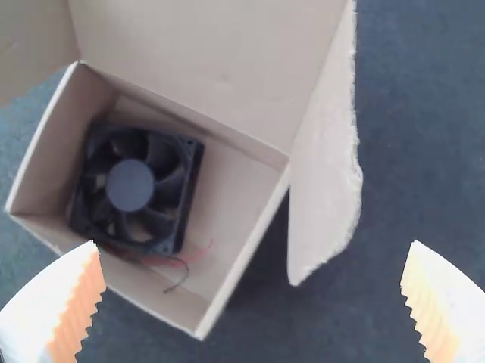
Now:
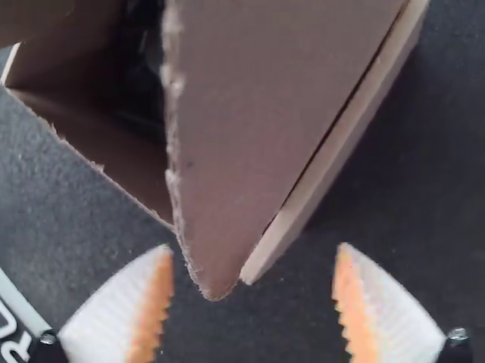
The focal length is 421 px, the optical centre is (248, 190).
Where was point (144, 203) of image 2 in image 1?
[133, 297]
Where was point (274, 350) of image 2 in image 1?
out of view
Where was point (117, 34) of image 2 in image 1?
[81, 173]
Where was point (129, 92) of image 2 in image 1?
[95, 219]
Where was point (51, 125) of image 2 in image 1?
[57, 247]
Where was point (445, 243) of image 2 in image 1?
[328, 304]
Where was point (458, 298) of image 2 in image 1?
[345, 340]
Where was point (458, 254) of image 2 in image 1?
[339, 310]
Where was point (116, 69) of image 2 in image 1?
[83, 201]
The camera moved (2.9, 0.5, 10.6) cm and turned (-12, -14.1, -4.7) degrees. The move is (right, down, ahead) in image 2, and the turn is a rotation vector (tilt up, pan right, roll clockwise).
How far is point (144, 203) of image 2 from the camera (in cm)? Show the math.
Match in image 1: (133, 297)
Lens distortion: too large to triangulate
Depth ~ 16.0 cm
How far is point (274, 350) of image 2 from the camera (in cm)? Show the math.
Match in image 1: out of view, so can't triangulate
Depth ~ 24.6 cm
